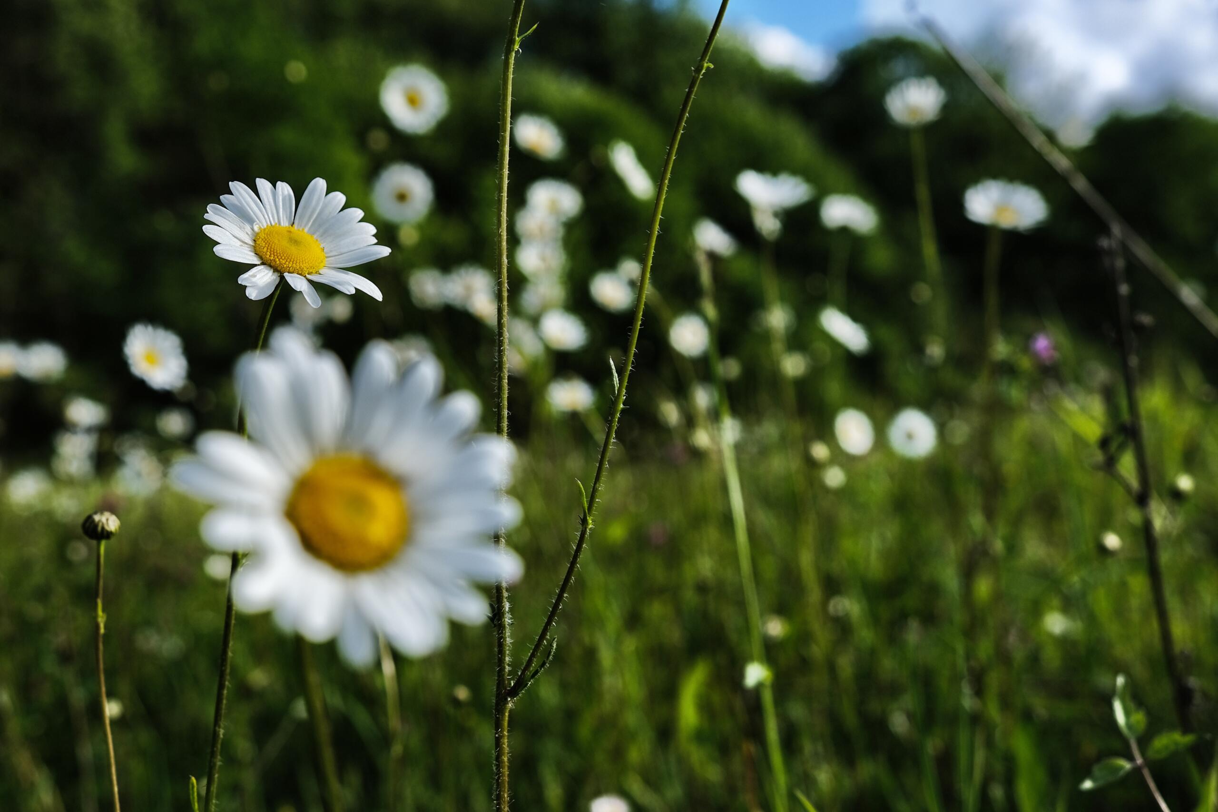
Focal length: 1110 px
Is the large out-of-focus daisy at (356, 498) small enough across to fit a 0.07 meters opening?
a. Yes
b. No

a

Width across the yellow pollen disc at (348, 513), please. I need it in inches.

0.6 inches

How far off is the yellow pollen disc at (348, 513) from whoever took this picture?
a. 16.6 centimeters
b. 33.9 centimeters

a

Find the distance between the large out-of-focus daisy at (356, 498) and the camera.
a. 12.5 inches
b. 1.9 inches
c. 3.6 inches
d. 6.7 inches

d

